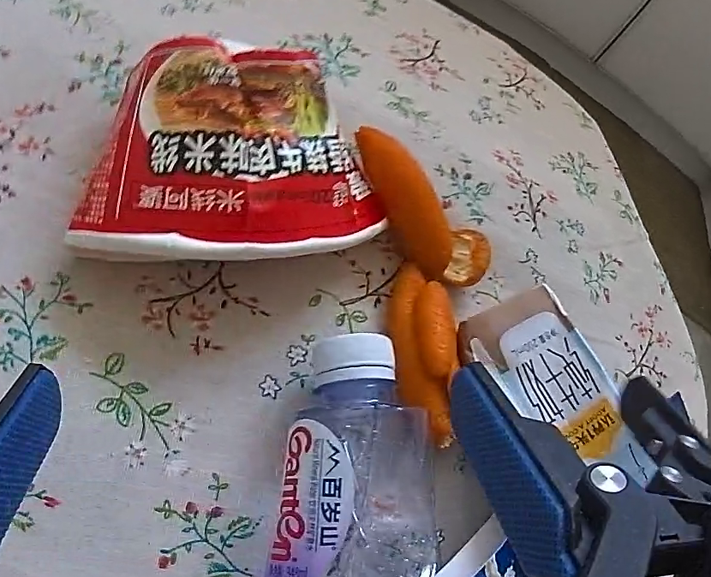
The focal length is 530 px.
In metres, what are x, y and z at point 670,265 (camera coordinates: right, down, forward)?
(0.579, -0.024, 0.837)

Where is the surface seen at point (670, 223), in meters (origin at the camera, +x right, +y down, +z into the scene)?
(0.622, -0.106, 0.892)

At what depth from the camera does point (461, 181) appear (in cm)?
28.9

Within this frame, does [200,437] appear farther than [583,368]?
No

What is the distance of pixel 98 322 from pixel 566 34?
936mm

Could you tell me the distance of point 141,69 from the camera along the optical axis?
185mm

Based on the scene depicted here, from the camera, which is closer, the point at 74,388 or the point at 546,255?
the point at 74,388

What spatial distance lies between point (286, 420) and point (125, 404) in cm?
6.4

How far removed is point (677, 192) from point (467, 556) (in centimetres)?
104.5

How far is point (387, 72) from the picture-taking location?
30.0cm

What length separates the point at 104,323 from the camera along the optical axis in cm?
19.0

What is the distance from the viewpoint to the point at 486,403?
102mm

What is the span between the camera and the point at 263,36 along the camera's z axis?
270 millimetres

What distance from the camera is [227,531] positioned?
0.596 ft

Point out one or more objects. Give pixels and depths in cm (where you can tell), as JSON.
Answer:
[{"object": "clear Ganten bottle", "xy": [356, 527]}, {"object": "crushed red noodle cup", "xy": [231, 159], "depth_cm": 18.2}]

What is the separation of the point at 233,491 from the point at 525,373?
130 millimetres

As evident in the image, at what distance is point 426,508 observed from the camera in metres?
0.191

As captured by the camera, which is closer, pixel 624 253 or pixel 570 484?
pixel 570 484
